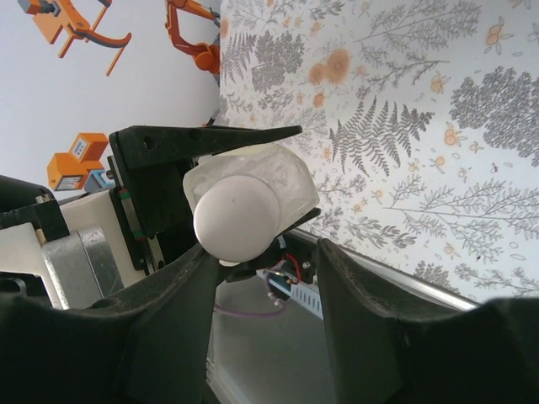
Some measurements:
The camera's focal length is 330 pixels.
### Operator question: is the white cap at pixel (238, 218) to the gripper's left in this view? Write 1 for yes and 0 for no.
1

